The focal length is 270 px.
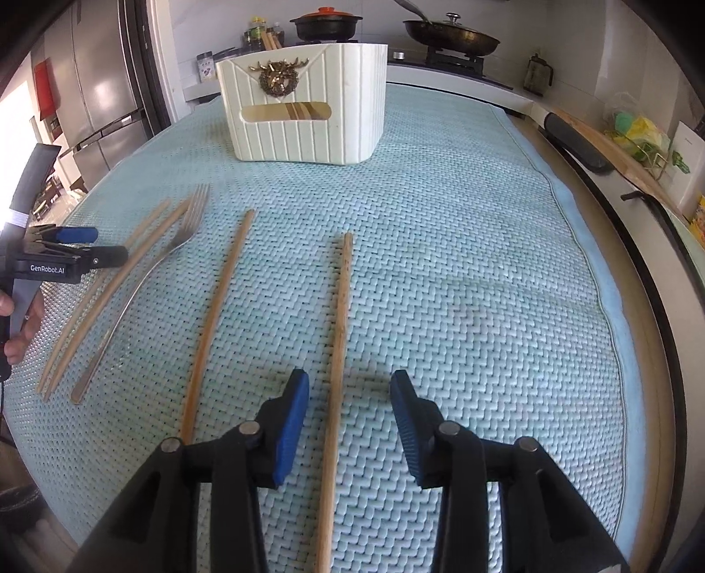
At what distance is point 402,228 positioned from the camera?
0.621 ft

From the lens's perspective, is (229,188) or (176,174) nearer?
(229,188)

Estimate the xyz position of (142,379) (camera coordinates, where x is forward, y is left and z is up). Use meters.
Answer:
(0.123, 0.123, -0.044)

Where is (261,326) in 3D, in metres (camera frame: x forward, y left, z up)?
(0.145, 0.048, -0.012)

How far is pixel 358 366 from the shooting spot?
133 millimetres

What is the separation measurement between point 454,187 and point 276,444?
25.2 centimetres

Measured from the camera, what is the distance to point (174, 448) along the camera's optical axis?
0.184 feet

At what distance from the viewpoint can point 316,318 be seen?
5.83 inches

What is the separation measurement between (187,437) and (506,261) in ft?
0.752

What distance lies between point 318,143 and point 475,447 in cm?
26.1

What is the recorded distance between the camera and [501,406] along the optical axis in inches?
4.60

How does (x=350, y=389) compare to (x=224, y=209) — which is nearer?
(x=350, y=389)

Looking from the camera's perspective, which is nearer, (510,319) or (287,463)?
(287,463)

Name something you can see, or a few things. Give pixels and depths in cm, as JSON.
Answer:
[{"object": "holder", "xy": [304, 106], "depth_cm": 19.4}]

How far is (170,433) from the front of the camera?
10.8 cm

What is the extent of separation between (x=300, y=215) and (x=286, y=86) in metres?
0.127

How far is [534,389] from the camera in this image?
120 mm

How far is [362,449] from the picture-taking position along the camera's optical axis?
109 mm
